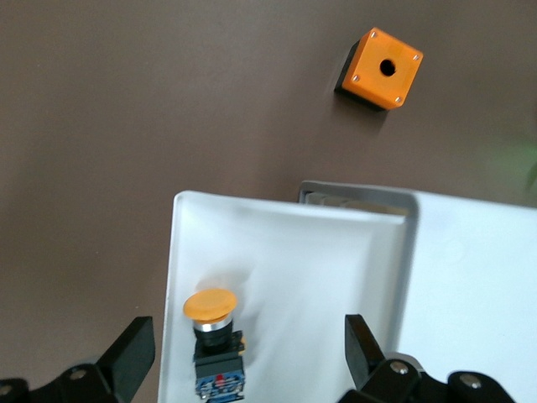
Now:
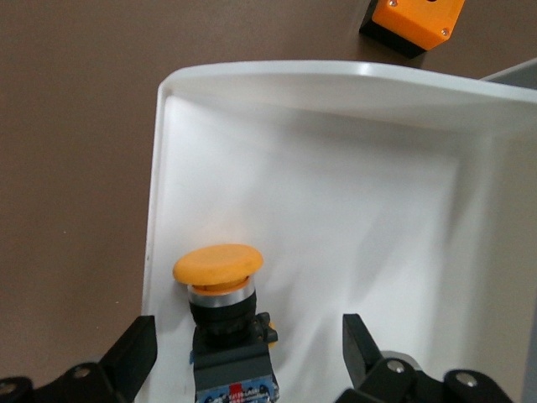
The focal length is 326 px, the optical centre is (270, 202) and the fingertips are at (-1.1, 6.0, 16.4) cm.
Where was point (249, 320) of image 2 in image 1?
[228, 338]
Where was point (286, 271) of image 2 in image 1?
[255, 304]
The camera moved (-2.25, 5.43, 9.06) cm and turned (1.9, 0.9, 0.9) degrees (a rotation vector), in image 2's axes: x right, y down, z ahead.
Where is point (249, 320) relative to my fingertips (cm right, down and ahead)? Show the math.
Same point in image 1: (228, 338)
Lens distortion: small
With the camera's turn undone = (228, 338) rotated by (-1.9, -0.9, -0.9) degrees = (224, 352)
Parallax in y = 352 − 320 = 32 px
Pixels from centre = 352 − 202 = 150 px
Depth = (focal length × move down − pixels from centre × move ahead) / parallax = (326 × 5.43 − 150 × 9.06) / 32 = (1770.18 − 1359) / 32 = 411.18 / 32 = 12.8 cm
Right of the camera = (x − centre x) × depth / focal length = (249 − 270) × 12.8 / 326 = -0.8 cm
Down from the camera = (y − centre y) × depth / focal length = (320 − 202) × 12.8 / 326 = 4.6 cm
Offset = (right, down, depth) − fingertips = (-0.8, 4.6, 12.8) − (-1.1, 6.0, 16.4) = (0.3, -1.4, -3.6) cm
Would the fingertips close on that exact spot? maybe
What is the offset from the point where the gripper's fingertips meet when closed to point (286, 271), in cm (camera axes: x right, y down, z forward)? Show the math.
Same point in image 1: (255, 304)
Lens distortion: small
With the camera's turn undone = (255, 304) rotated by (-1.9, -0.9, -0.9) degrees = (251, 316)
Parallax in y = 316 − 271 = 45 px
Pixels from centre = 316 − 202 = 114 px
Depth = (focal length × move down − pixels from centre × move ahead) / parallax = (326 × 5.43 − 114 × 9.06) / 45 = (1770.18 − 1032.84) / 45 = 737.34 / 45 = 16.4 cm
Right of the camera = (x − centre x) × depth / focal length = (286 − 270) × 16.4 / 326 = 0.8 cm
Down from the camera = (y − centre y) × depth / focal length = (271 − 202) × 16.4 / 326 = 3.5 cm
Offset = (right, down, depth) − fingertips = (0.8, 3.5, 16.4) − (-1.1, 6.0, 16.4) = (1.9, -2.5, 0.0) cm
Would the fingertips close on that exact spot? no
